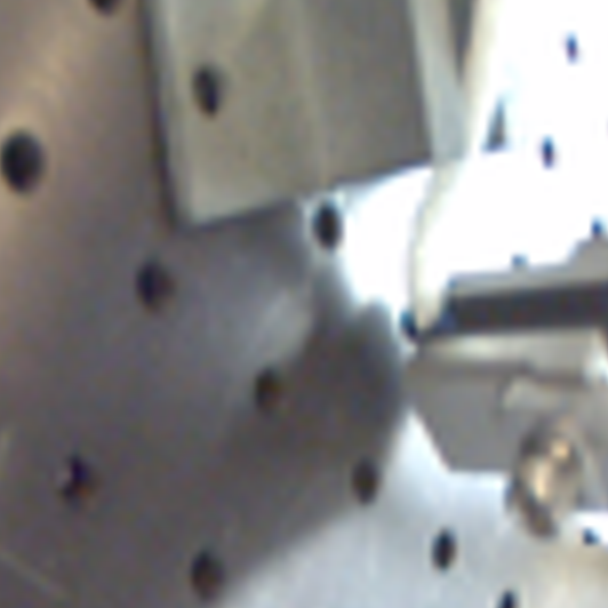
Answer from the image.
Compare pixel [196, 212] with pixel [596, 172]: which one is closer to the camera?
Answer:
pixel [196, 212]
Compare pixel [100, 356] with pixel [308, 404]: which one is closer to the camera?
Answer:
pixel [100, 356]
How far into the scene is pixel [548, 284], counting from the camera (cm)? No need to be exact. Digits only.
Answer:
13
